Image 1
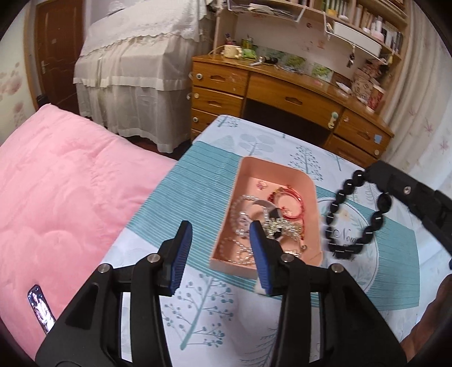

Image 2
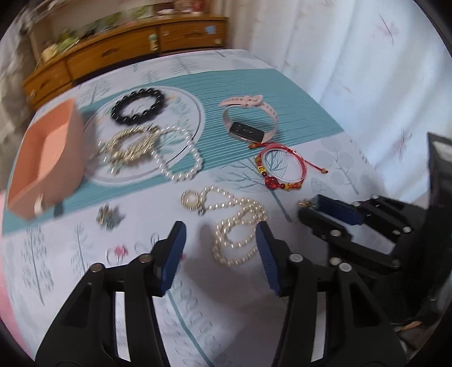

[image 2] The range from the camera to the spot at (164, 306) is 12.1 cm.
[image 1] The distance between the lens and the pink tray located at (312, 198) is 24.3 cm.
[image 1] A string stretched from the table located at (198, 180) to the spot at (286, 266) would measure 23.9 cm.
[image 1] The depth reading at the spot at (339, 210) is 27.8 cm.
